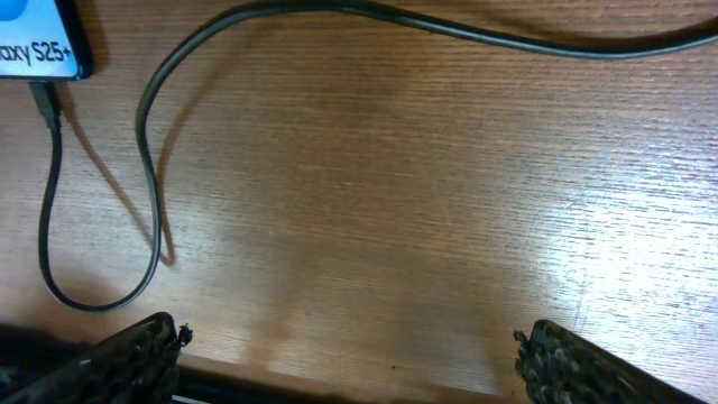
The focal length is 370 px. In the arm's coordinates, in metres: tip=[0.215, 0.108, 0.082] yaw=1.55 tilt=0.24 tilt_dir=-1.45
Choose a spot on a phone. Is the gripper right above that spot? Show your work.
Phone: at (46, 55)
Where the gripper would land: (401, 190)
Gap right in the image ≈ -0.179 m
Gap up in the image ≈ 0.058 m
Image right, in the arm's axes = (cos(yaw), sin(yaw)) = (cos(1.55), sin(1.55)) = (0.021, 1.000)
Image up, in the arm's axes = (-sin(yaw), cos(yaw)) = (-1.000, 0.021)
Move = gap right × image right + gap up × image up = -0.179 × (0.021, 1.000) + 0.058 × (-1.000, 0.021) = (-0.062, -0.178) m
New position = tip + move = (0.215, 0.108) + (-0.062, -0.178) = (0.153, -0.070) m
Distance to move = √((-0.062)² + (-0.178)²) = 0.188 m
Lined up (within 0.02 m)? 0.188 ≥ 0.02, so no
